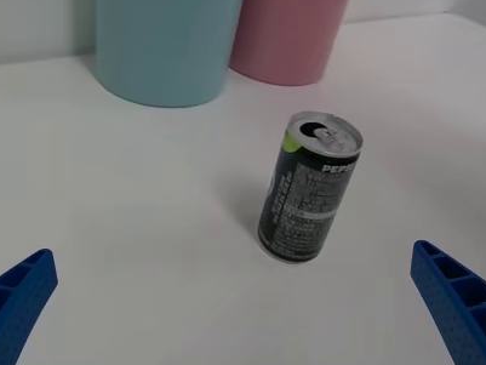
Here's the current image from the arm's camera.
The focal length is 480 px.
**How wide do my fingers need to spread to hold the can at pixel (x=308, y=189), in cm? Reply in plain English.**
The can at pixel (x=308, y=189) measures 5.1cm across.

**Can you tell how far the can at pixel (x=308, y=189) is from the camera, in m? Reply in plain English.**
In camera coordinates, the can at pixel (x=308, y=189) has a depth of 0.318m.

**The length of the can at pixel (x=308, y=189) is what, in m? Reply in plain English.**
Physically, the can at pixel (x=308, y=189) is about 0.111m in length.

